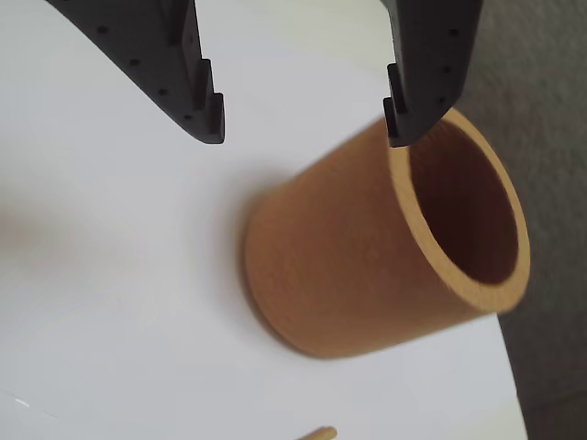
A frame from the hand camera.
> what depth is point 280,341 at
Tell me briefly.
Approximately 0.215 metres.
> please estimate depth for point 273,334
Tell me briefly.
Around 0.215 metres.
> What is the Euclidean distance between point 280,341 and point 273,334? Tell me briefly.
That's roughly 0.009 metres.
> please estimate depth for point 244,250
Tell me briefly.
It's 0.224 metres away.
